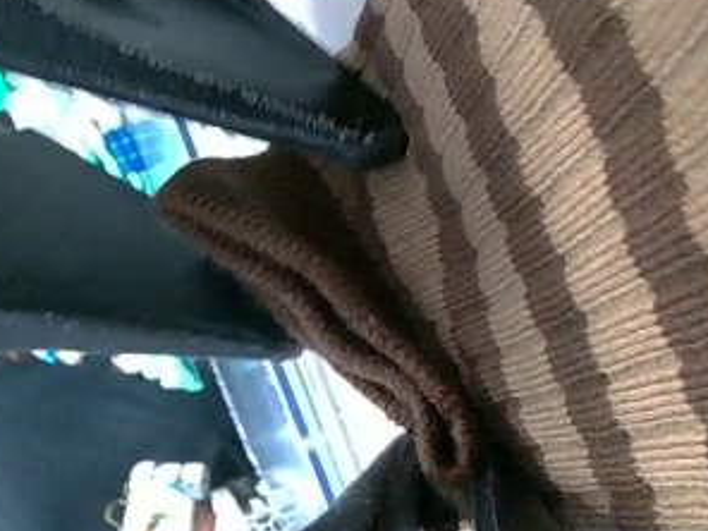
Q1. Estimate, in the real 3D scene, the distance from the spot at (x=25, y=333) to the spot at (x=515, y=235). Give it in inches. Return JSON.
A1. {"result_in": 2.9}

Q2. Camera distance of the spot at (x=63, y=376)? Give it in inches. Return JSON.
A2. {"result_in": 41.9}

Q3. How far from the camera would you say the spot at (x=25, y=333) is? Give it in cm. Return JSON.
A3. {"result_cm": 14.0}

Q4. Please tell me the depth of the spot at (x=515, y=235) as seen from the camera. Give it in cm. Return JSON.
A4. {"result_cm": 10.7}

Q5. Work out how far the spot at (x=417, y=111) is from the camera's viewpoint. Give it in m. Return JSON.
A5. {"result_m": 0.124}

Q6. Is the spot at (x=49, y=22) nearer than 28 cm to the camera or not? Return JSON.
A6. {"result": true}

